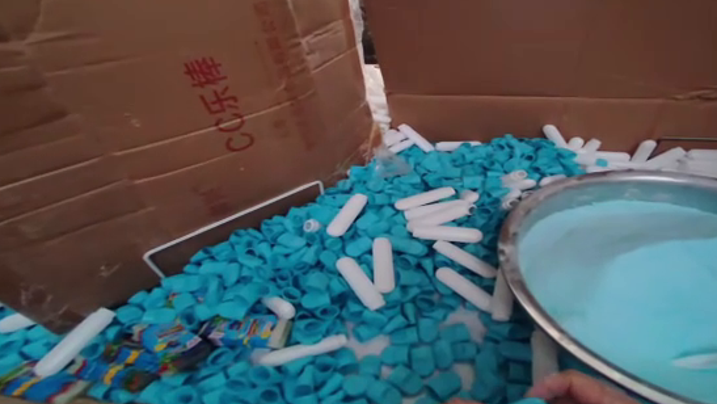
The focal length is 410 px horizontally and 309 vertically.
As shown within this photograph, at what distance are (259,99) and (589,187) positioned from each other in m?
0.443

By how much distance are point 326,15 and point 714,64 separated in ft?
1.695

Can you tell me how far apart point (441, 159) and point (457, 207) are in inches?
5.78

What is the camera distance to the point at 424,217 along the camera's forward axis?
1.768ft

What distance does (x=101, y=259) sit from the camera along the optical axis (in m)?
0.481

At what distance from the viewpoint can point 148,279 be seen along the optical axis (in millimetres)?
534

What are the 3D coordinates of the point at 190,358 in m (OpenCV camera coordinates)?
(-0.163, 0.202, 0.456)

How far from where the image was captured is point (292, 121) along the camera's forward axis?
1.683ft

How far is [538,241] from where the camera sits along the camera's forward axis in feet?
1.544

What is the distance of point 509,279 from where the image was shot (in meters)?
0.396

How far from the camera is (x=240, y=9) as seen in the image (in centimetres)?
39.0

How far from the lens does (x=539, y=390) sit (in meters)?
0.297

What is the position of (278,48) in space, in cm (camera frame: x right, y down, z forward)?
(-8.6, -22.2, 44.1)

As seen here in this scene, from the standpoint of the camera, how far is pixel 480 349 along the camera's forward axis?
0.436 meters

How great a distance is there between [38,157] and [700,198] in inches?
28.41

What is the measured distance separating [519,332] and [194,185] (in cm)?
40.8

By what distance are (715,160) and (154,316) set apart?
837mm

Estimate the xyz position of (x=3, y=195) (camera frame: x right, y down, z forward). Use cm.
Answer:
(-30.0, -1.1, 39.0)

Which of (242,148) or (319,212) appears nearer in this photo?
(242,148)
